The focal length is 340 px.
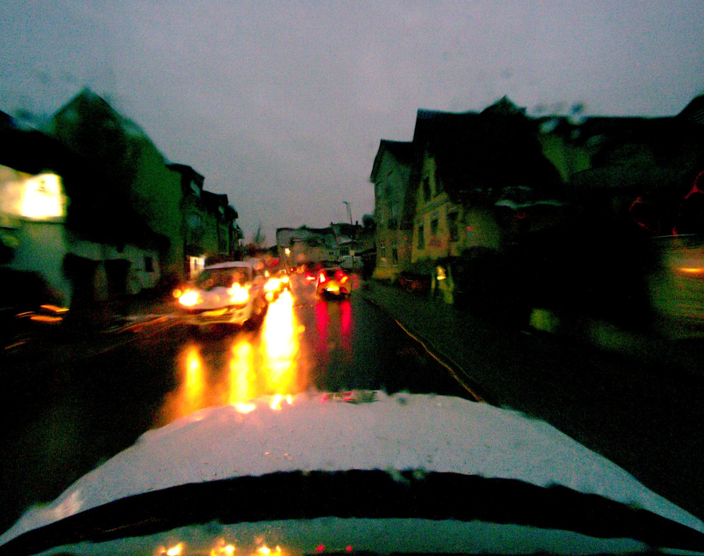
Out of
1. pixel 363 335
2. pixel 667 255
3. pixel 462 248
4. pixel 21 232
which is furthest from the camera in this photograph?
pixel 462 248

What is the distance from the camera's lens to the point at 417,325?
27.2 ft

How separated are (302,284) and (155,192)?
1424 cm

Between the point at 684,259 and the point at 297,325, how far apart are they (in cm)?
727

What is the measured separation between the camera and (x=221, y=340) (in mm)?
8455

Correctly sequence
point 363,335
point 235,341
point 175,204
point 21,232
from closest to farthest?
point 363,335 < point 235,341 < point 21,232 < point 175,204

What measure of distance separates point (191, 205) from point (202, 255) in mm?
4541

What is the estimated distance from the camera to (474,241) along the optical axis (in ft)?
45.9

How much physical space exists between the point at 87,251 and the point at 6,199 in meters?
4.59

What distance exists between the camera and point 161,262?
894 inches

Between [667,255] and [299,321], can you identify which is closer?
[667,255]

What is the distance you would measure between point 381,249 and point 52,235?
26.6 metres

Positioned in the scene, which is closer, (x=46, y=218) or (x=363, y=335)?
(x=363, y=335)

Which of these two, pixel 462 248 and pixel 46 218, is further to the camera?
pixel 462 248

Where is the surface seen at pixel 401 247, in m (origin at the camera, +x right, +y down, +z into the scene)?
(4.10, -2.50, 28.56)

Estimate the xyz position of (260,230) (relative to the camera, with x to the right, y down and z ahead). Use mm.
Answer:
(-13038, -6619, 47780)

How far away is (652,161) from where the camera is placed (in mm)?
14939

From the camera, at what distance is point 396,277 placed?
2594cm

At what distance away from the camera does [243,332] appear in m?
8.60

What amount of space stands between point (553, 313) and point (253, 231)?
44.7 m

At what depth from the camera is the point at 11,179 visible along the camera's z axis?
33.3 ft

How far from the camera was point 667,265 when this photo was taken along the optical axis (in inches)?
145

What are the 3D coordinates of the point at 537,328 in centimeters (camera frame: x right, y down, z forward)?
(377, 100, 707)
